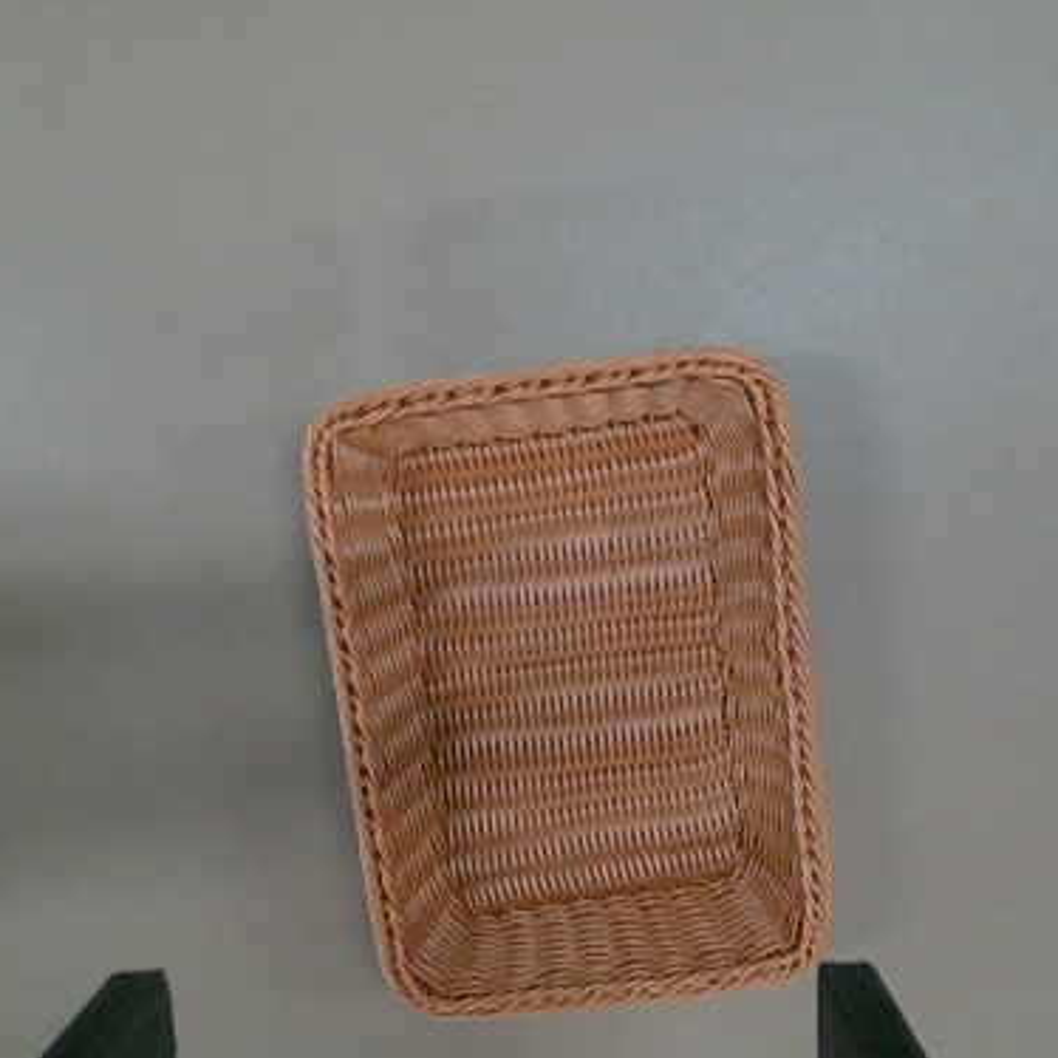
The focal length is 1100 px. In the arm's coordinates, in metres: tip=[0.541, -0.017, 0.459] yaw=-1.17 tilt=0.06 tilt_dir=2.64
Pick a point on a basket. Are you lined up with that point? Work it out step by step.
Basket: at (558, 553)
Going straight down, the gripper lands at: (581, 571)
Gap right in the picture ≈ -0.012 m
Gap up in the picture ≈ 0.010 m
Picture right, in the arm's axes = (cos(yaw), sin(yaw)) = (cos(-1.17), sin(-1.17)) = (0.390, -0.921)
Picture up, in the arm's axes = (-sin(yaw), cos(yaw)) = (0.921, 0.390)
Move = gap right × picture right + gap up × picture up = -0.012 × (0.390, -0.921) + 0.010 × (0.921, 0.390) = (0.005, 0.015) m
New position = tip + move = (0.541, -0.017) + (0.005, 0.015) = (0.546, -0.002) m
Distance to move = √(0.005² + 0.015²) = 0.016 m
Lined up (within 0.02 m)? 0.016 < 0.02, so yes
